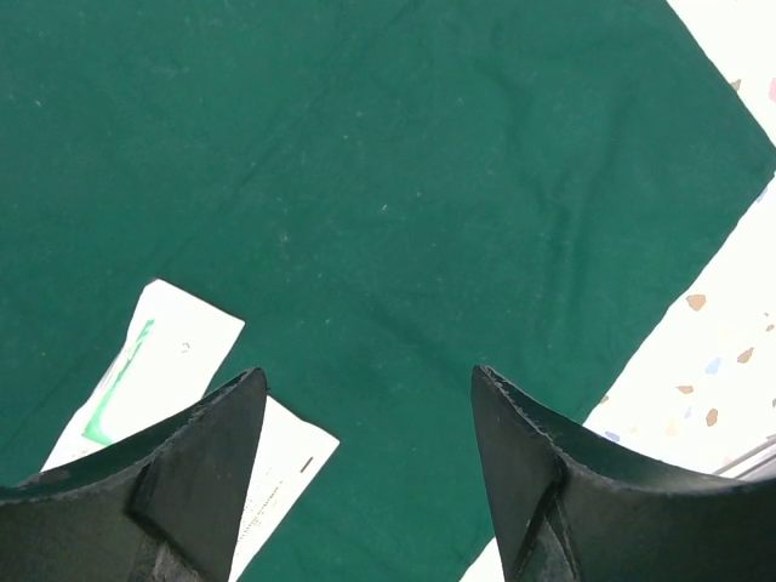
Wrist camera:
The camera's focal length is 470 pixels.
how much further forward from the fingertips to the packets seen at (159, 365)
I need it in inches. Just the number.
2.9
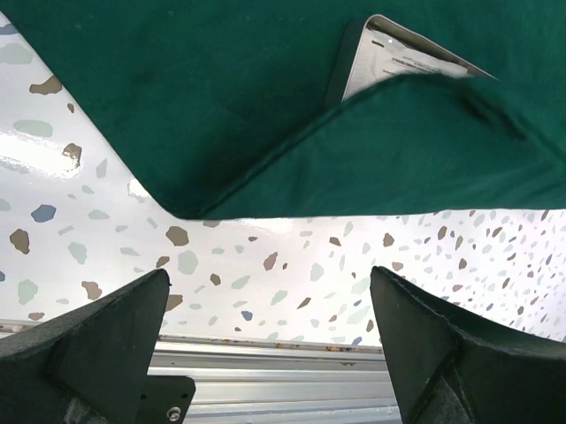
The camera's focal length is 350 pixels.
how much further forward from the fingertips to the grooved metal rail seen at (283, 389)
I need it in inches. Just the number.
1.5
